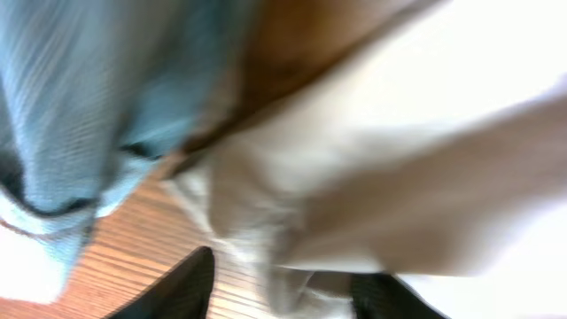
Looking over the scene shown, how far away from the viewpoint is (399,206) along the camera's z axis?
90 millimetres

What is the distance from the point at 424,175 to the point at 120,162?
0.09 m

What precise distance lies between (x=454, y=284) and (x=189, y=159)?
105 millimetres

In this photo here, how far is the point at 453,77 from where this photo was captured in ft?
0.23

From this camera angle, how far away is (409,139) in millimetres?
80

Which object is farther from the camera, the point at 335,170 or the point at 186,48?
the point at 335,170

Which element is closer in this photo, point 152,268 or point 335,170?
point 335,170

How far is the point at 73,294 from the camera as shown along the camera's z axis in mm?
164

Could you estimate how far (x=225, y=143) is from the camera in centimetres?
9.0

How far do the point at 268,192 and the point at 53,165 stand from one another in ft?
0.19

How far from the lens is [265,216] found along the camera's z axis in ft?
0.33

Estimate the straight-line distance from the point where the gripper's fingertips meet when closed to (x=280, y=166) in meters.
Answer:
0.03

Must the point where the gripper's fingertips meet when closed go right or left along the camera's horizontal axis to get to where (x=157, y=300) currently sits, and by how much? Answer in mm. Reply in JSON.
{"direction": "left", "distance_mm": 26}

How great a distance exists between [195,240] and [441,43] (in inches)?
4.35

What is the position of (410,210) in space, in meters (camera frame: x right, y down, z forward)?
(0.039, 0.016, 0.090)

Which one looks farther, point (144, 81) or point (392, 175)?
point (392, 175)

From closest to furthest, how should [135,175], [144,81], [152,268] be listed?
1. [144,81]
2. [135,175]
3. [152,268]

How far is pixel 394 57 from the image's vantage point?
2.74 inches

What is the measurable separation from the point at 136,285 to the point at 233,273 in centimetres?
5.8

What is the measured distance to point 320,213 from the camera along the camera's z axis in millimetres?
98

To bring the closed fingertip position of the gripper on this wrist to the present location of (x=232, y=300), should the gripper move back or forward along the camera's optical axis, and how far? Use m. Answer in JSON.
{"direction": "forward", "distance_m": 0.044}

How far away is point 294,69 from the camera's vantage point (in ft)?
0.25

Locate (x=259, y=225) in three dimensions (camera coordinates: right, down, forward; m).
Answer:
(-0.009, 0.023, 0.102)

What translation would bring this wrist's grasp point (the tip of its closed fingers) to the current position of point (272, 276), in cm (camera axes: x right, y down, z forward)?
(-0.4, 1.1, 1.4)

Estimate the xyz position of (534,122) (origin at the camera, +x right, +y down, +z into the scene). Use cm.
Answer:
(6.3, -0.9, 7.2)

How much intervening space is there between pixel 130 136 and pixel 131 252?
0.09 m

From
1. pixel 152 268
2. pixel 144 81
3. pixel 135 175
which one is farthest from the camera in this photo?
pixel 152 268
